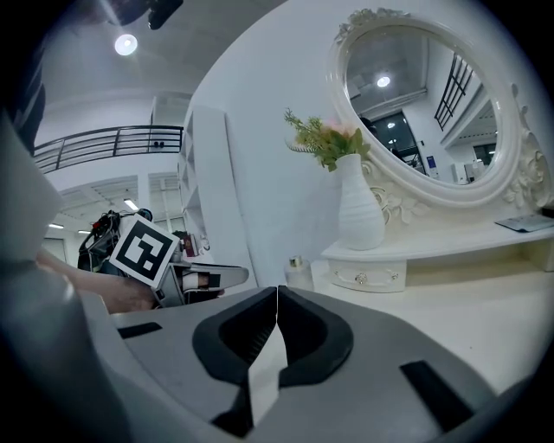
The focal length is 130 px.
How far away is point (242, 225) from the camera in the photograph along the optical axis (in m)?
0.847

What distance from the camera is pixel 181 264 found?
13.8 centimetres

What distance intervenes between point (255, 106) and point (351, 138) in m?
0.664

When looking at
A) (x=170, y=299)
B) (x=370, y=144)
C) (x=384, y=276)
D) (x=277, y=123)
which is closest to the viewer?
(x=170, y=299)

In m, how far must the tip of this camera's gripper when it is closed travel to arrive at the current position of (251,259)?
0.792

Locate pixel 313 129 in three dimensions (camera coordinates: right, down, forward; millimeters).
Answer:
(76, -194, 237)

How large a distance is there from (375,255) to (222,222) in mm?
760

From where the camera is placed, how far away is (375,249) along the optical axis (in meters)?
0.224

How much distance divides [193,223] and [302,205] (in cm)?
116.3

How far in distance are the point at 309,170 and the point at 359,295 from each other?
0.422m

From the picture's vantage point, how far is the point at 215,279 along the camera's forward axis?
0.155m

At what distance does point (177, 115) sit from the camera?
2568 mm

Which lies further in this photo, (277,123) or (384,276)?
(277,123)

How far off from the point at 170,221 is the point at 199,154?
368.1 centimetres

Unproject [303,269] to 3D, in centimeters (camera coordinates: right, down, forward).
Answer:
(5.9, 11.0, 28.6)

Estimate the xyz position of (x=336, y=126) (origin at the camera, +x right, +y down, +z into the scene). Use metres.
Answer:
(0.122, -0.198, 0.224)

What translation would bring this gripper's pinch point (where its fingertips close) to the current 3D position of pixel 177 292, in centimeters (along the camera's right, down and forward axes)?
(-10.8, 2.8, 1.2)

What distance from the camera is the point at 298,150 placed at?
277 millimetres

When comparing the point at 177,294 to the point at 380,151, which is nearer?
the point at 177,294

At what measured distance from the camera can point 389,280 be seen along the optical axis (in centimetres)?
19.4

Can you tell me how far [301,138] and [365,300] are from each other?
373 mm

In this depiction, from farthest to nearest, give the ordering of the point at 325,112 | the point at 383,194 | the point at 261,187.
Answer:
1. the point at 261,187
2. the point at 325,112
3. the point at 383,194

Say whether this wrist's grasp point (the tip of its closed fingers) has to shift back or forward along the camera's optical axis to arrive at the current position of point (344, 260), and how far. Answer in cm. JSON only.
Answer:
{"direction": "forward", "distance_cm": 15.2}

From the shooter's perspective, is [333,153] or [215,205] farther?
[215,205]

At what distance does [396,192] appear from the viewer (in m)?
0.248

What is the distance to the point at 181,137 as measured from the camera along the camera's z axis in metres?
2.524

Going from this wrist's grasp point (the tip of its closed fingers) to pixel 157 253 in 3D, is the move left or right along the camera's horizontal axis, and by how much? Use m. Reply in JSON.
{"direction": "left", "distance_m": 0.127}
